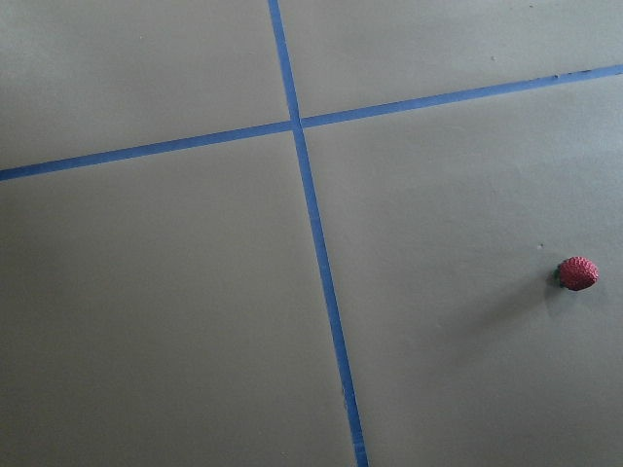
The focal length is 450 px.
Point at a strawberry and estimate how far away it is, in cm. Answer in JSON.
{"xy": [576, 272], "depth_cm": 39.8}
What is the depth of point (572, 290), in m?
0.410
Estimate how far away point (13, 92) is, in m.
0.430
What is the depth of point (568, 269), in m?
0.405
